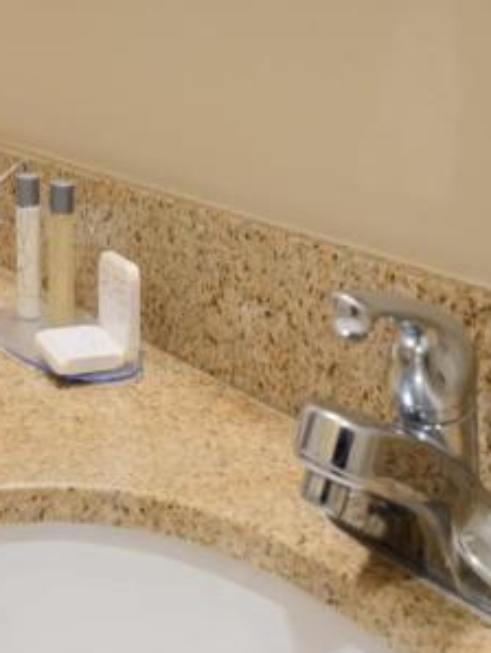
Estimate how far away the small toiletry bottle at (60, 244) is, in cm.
80.8
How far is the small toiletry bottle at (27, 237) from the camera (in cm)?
84.3
